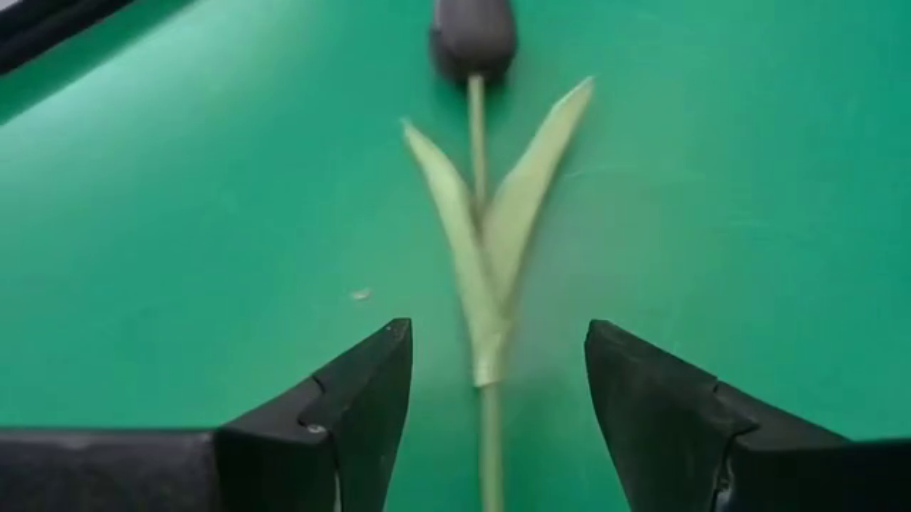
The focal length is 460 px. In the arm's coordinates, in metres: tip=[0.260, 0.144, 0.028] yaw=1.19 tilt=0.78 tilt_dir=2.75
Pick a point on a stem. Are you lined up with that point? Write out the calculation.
Stem: pixel (491, 445)
Spot straight below the gripper: (491, 370)
Offset right in the picture ≈ 0.000 m
Offset up in the picture ≈ -0.022 m
Picture right, in the arm's axes = (cos(yaw), sin(yaw)) = (cos(1.19), sin(1.19)) = (0.372, 0.928)
Picture up, in the arm's axes = (-sin(yaw), cos(yaw)) = (-0.928, 0.372)
Move = offset right × picture right + offset up × picture up = 0.000 × (0.372, 0.928) + (-0.022) × (-0.928, 0.372) = (0.020, -0.008) m
Target = tip + move = (0.260, 0.144) + (0.020, -0.008) = (0.280, 0.136) m
Distance to move = √(0.020² + (-0.008)²) = 0.022 m
Lined up (within 0.02 m)? 0.022 ≥ 0.02, so no
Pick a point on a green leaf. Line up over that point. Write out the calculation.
Green leaf: pixel (510, 218)
Spot straight below the gripper: (491, 370)
Offset right in the picture ≈ 0.006 m
Offset up in the picture ≈ 0.049 m
Picture right, in the arm's axes = (cos(yaw), sin(yaw)) = (cos(1.19), sin(1.19)) = (0.372, 0.928)
Picture up, in the arm's axes = (-sin(yaw), cos(yaw)) = (-0.928, 0.372)
Move = offset right × picture right + offset up × picture up = 0.006 × (0.372, 0.928) + 0.049 × (-0.928, 0.372) = (-0.043, 0.024) m
Target = tip + move = (0.260, 0.144) + (-0.043, 0.024) = (0.217, 0.168) m
Distance to move = √((-0.043)² + 0.024²) = 0.049 m
Lined up to begin with (within 0.02 m)? 0.049 ≥ 0.02, so no
